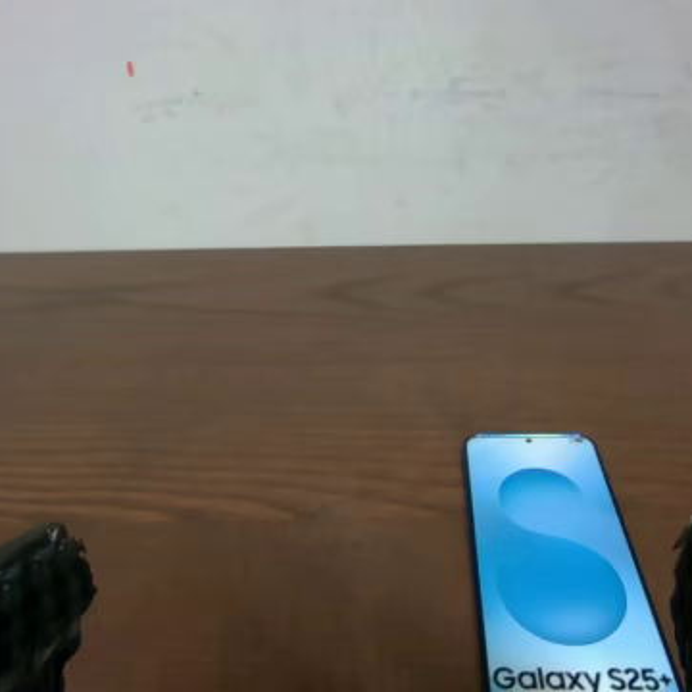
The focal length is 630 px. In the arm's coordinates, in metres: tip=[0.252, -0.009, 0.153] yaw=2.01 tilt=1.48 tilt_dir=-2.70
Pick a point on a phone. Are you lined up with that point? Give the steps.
Phone: at (571, 637)
Going straight down, the gripper lands: below the image
Gap right in the image ≈ 0.075 m
Gap up in the image ≈ 0.096 m
Image right, in the arm's axes = (cos(yaw), sin(yaw)) = (cos(2.01), sin(2.01)) = (-0.425, 0.905)
Image up, in the arm's axes = (-sin(yaw), cos(yaw)) = (-0.905, -0.425)
Move = gap right × image right + gap up × image up = 0.075 × (-0.425, 0.905) + 0.096 × (-0.905, -0.425) = (-0.119, 0.027) m
New position = tip + move = (0.252, -0.009) + (-0.119, 0.027) = (0.133, 0.018) m
Length of the move = √((-0.119)² + 0.027²) = 0.122 m
Lined up (within 0.02 m)? 0.122 ≥ 0.02, so no
